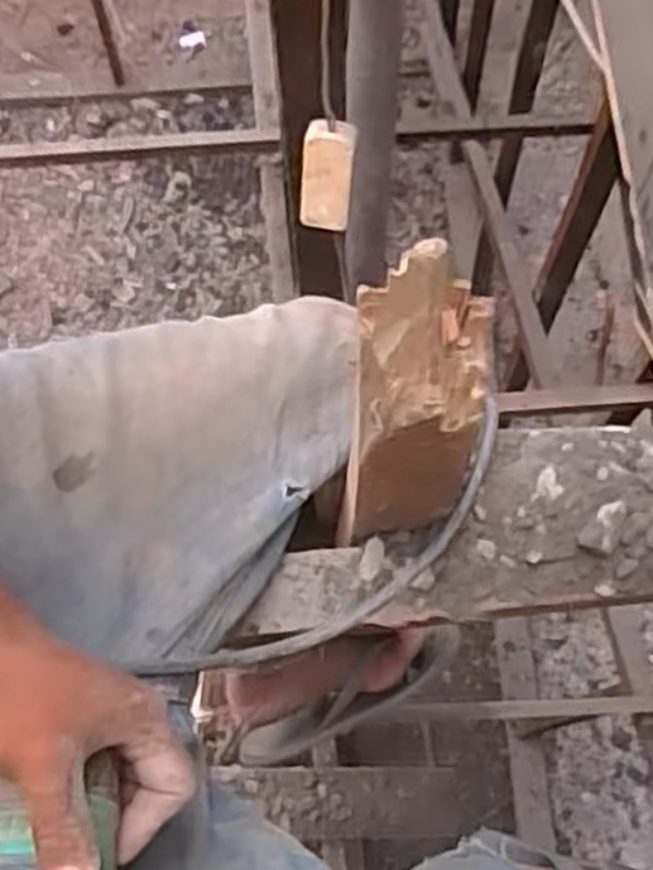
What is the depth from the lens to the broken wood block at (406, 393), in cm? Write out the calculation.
Edge pixels: (433, 237), (410, 531)
True span across the view: about 14.8 cm
Span in pixels = sqrt((433 - 410)^2 + (531 - 237)^2) = 295 px
Focal length: about 960 px
Distance = focal length * true span / span in pixels = 960 * 14.8 / 295 = 48.2 cm
